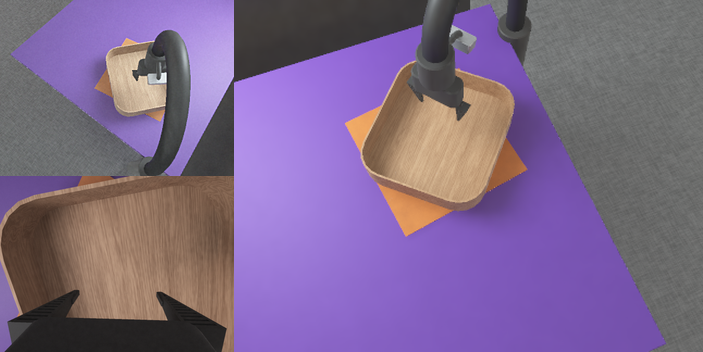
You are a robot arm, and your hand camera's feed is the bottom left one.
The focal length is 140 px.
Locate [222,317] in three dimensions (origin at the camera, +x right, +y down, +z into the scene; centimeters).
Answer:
(17.0, 8.6, 23.0)

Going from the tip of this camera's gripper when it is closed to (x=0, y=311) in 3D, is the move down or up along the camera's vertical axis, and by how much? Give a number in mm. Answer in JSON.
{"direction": "down", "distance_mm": 55}

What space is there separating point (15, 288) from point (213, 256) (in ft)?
0.93

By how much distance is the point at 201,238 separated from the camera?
21.4cm

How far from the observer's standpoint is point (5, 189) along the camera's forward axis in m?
0.21

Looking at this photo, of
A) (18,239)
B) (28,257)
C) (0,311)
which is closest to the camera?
(18,239)

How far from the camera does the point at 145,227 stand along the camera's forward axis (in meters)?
0.21

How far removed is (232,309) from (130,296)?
0.487 feet

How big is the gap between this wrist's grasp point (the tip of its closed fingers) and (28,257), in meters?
0.15

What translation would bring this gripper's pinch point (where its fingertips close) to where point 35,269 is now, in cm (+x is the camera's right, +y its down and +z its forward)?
(-13.0, -2.7, 5.8)

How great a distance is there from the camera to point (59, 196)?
15.5cm

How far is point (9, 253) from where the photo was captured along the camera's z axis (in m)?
0.18

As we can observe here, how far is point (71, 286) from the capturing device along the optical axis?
24.2 centimetres

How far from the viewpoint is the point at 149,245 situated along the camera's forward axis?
0.22 m

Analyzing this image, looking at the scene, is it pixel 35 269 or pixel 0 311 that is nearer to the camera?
pixel 35 269

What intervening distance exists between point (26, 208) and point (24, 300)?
120 mm

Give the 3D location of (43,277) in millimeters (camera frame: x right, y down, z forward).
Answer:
(-123, 22, 240)

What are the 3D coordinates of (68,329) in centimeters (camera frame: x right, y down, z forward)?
(-2.6, 3.5, 7.6)

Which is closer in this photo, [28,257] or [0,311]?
[28,257]

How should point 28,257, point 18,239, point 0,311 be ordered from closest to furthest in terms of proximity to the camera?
point 18,239 < point 28,257 < point 0,311

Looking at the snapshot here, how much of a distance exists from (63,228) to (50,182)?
68 millimetres

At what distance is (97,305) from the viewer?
0.25 metres

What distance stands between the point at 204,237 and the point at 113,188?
151 mm

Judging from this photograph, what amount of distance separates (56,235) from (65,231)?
0.02 meters

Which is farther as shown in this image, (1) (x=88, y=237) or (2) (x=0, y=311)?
(2) (x=0, y=311)

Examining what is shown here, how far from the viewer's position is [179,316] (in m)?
0.11
